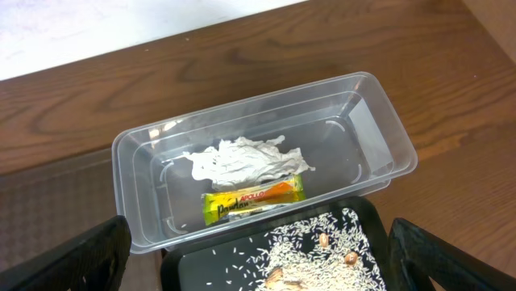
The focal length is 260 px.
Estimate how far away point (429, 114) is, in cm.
42.8
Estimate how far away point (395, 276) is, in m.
0.08
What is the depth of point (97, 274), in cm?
8.1
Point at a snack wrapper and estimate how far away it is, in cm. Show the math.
Location: (246, 201)
Endpoints: (203, 210), (301, 185)
Span in pixels = sqrt((301 - 203)^2 + (210 - 185)^2) = 101 px
Actual span: about 13.4 cm
Distance from the camera = focal length * actual span / span in pixels = 260 * 13.4 / 101 = 34.5 cm
